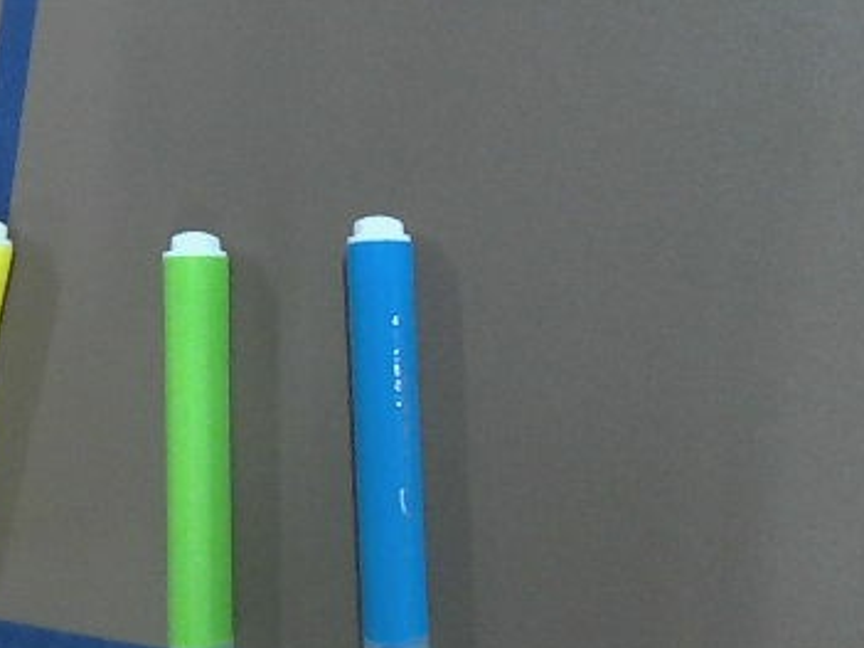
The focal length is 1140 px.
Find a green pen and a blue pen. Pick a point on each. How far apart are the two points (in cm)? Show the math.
Green pen: at (195, 259), depth ~ 27.1 cm
Blue pen: at (380, 267), depth ~ 26.5 cm
Gap in the image plane ~ 4.5 cm
Depth gap = 27.1 - 26.5 = 0.6 cm
Straight-line distance = sqrt(gap in the image plane**2 + depth gap**2) = sqrt(4.5**2 + 0.6**2) = 4.5 cm
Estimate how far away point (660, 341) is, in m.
0.266
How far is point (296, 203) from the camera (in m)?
0.281
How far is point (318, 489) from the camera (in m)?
0.276
